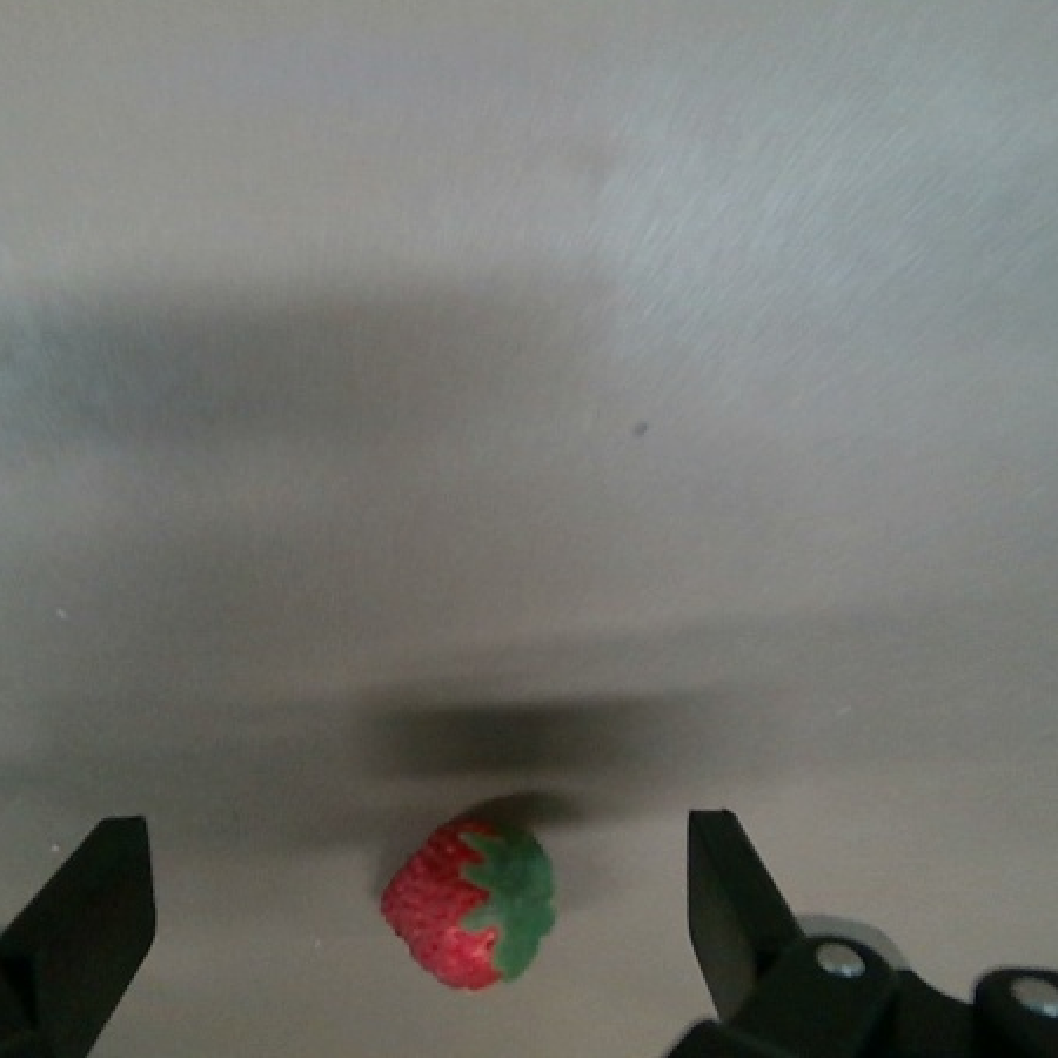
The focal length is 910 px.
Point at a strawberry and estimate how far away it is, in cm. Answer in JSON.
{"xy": [466, 904], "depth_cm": 17.8}
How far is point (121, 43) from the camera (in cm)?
16.4
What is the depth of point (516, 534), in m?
0.183
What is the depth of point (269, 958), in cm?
20.6
